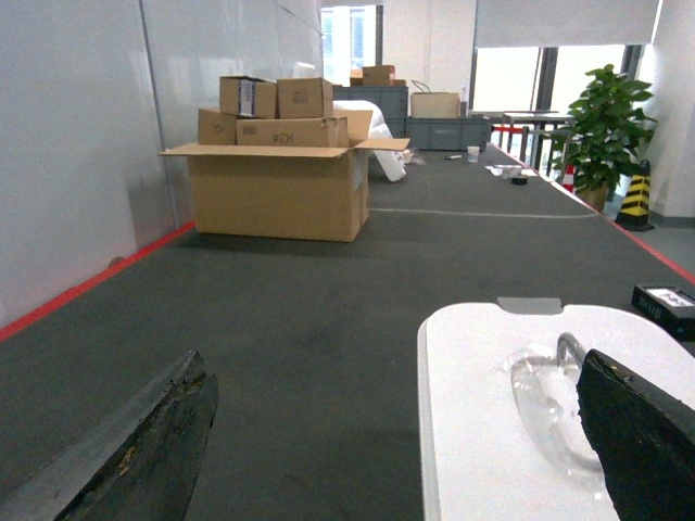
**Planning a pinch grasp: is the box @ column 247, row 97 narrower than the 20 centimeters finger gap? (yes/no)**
Yes

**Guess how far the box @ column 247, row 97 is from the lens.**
45.6 inches

